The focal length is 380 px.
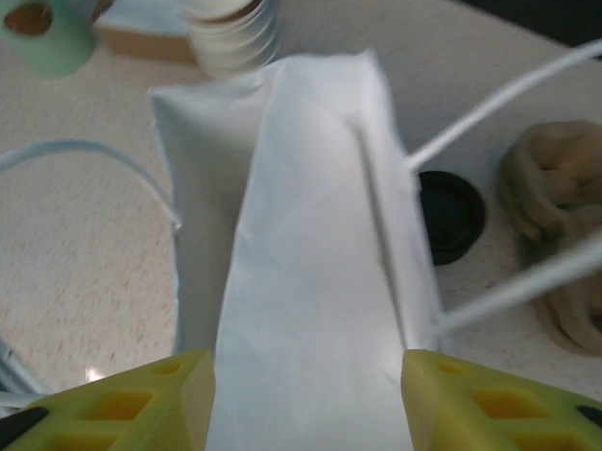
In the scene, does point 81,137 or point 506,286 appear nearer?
point 506,286

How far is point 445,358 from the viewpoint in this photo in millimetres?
82

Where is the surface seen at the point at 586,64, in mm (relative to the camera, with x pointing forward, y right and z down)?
(480, 367, -207)

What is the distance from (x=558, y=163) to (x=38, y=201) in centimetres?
60.6

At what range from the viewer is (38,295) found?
0.430 meters

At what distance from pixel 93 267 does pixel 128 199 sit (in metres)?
0.091

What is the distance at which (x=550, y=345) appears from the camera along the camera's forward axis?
36.9cm

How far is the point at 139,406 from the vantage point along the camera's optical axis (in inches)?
2.74

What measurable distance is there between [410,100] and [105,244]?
418mm

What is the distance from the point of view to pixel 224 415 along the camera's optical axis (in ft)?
0.495

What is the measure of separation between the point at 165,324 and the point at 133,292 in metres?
0.055

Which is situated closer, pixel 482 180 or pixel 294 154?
pixel 294 154

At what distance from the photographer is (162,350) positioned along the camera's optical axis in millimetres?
397

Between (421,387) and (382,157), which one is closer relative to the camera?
(421,387)

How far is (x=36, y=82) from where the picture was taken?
1.791 ft

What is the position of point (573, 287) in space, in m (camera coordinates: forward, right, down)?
(0.302, 0.222, 0.051)

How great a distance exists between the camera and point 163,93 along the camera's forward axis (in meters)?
0.183
